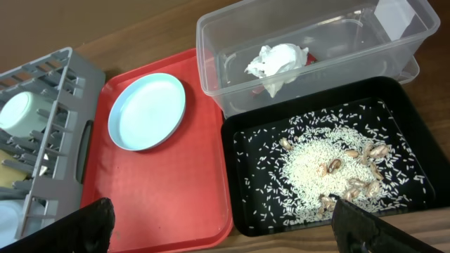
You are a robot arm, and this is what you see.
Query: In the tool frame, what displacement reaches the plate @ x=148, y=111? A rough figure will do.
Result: left 165 mm, down 106 mm, forward 390 mm
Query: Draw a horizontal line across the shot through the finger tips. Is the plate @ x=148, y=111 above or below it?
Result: above
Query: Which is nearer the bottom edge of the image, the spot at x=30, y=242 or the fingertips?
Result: the spot at x=30, y=242
